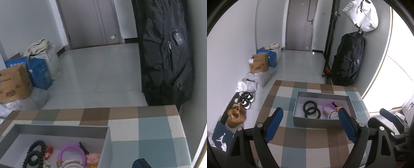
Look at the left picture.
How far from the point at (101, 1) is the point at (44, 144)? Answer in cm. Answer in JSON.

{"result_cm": 241.3}

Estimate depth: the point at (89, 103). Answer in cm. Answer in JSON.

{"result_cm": 121.5}

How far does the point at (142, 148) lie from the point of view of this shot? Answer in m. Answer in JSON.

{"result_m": 0.270}

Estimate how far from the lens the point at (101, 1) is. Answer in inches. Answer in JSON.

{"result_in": 89.8}

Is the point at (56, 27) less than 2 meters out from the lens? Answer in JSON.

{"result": false}

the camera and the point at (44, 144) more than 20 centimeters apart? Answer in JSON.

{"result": true}

